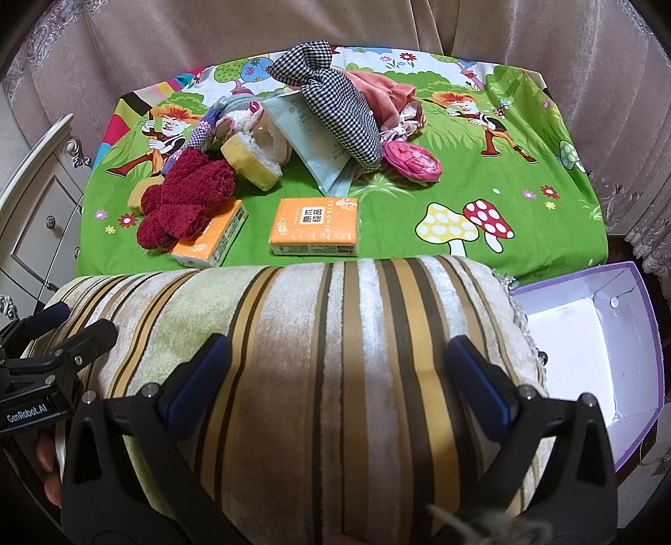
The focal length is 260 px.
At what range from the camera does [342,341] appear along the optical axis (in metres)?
0.11

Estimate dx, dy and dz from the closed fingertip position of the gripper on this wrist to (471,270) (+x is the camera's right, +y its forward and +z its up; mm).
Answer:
(86, 25, 30)

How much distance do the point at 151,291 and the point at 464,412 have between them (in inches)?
7.67

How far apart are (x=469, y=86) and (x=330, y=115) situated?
504mm

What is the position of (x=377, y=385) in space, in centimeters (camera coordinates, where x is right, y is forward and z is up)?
(1.5, 9.6, -5.1)

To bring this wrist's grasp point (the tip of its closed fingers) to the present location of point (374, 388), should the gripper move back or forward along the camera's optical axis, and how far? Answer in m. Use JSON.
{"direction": "back", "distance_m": 0.034}

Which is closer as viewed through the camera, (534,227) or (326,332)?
(326,332)

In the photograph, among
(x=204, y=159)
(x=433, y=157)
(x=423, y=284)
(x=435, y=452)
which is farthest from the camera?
(x=433, y=157)

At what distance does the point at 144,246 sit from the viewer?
0.727ft

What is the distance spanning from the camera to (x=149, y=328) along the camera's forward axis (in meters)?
0.12

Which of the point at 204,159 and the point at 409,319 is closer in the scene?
the point at 409,319

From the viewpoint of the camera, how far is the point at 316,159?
0.26 m

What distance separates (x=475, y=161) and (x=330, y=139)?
0.664 ft

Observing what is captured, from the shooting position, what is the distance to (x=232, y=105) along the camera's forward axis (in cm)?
27.7

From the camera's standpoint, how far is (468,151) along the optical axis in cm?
31.1

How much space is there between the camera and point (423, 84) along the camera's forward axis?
1.525 ft

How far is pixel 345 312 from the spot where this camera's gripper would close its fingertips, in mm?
12

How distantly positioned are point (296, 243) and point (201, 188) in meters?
0.11

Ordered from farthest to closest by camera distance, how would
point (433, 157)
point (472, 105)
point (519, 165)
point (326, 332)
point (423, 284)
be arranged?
point (472, 105), point (519, 165), point (433, 157), point (423, 284), point (326, 332)

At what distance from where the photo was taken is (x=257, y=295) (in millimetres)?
137

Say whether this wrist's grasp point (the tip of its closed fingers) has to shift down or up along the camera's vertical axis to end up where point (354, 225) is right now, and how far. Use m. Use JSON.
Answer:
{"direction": "up", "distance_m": 0.066}

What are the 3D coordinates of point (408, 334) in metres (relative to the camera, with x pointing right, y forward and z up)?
(0.032, 0.114, -0.035)

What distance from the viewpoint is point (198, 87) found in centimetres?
50.6

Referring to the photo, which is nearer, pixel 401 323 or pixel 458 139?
pixel 401 323

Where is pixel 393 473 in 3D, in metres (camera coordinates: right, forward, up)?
(0.019, 0.067, -0.076)

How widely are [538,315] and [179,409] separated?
28.9 centimetres

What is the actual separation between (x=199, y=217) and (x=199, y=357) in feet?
0.53
